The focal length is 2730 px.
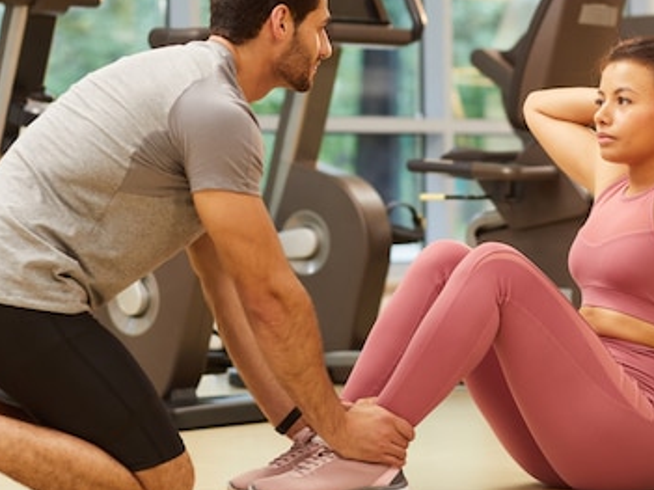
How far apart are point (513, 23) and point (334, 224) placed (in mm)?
5324

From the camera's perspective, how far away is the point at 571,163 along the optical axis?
5.56 m

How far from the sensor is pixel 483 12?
1357 cm

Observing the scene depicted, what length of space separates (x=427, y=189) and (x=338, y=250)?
407cm

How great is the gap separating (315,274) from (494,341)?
3.78 metres

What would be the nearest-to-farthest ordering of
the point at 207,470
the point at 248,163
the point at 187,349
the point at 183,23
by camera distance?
1. the point at 248,163
2. the point at 207,470
3. the point at 187,349
4. the point at 183,23

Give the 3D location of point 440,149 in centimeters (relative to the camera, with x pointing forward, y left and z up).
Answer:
(1286, -54, 45)

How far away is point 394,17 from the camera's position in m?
12.7

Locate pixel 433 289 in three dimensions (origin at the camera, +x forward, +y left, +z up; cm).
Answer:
(498, -19, -8)

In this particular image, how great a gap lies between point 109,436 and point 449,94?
838 centimetres

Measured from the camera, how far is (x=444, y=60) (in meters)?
13.0

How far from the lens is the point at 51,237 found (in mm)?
4656

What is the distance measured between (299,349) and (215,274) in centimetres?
50

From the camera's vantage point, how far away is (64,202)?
15.3 ft

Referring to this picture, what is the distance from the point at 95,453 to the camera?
4.72 meters

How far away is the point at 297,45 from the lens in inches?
189

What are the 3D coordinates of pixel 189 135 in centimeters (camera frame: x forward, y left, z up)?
(453, 23, 18)

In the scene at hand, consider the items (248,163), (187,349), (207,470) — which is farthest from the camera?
(187,349)

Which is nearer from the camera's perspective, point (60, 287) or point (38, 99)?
point (60, 287)

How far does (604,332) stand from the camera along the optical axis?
16.8 feet

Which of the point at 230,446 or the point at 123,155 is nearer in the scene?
the point at 123,155

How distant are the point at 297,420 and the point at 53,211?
0.70m

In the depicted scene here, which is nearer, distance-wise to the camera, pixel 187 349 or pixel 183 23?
pixel 187 349
